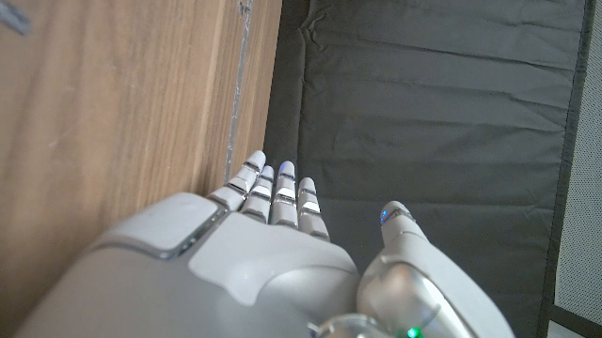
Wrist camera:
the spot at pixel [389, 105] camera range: 53.7 cm
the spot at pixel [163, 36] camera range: 11.6 cm
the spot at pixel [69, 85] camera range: 7.3 cm
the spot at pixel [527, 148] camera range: 56.8 cm
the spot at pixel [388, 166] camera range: 53.9 cm
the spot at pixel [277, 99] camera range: 51.7 cm
